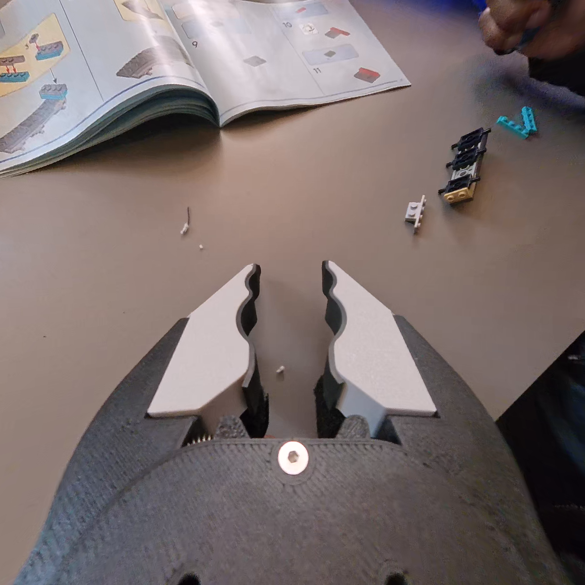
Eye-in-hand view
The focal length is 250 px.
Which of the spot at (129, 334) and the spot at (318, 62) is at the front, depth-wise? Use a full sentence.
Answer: Looking at the spot at (129, 334) and the spot at (318, 62), the camera sits closer to the spot at (129, 334).
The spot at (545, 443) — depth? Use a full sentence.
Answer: From where the picture was taken, the spot at (545, 443) is about 208 mm away.
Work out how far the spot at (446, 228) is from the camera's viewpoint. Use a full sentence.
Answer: The spot at (446, 228) lies at roughly 196 mm from the camera.
